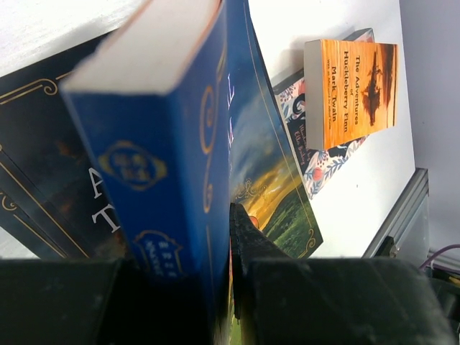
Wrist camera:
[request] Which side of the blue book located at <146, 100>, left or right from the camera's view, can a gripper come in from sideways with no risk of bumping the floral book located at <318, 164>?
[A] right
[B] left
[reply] B
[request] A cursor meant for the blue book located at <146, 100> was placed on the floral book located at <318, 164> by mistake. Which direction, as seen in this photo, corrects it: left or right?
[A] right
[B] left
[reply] B
